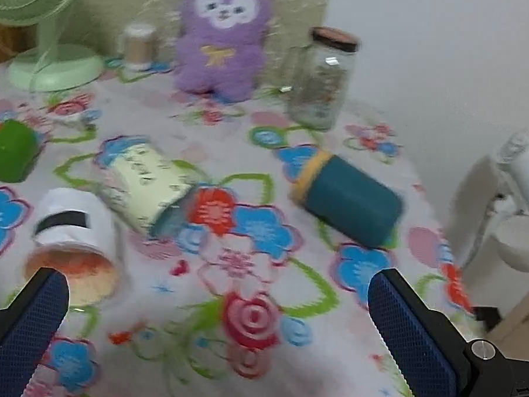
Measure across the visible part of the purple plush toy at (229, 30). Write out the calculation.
Real size ≈ 12.7 cm
Edges: (182, 23), (264, 35)
Size in pixels = √((264 - 182)² + (35 - 23)²) = 83 px
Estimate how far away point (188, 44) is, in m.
0.526
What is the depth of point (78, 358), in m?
0.215
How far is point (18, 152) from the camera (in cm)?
32.7
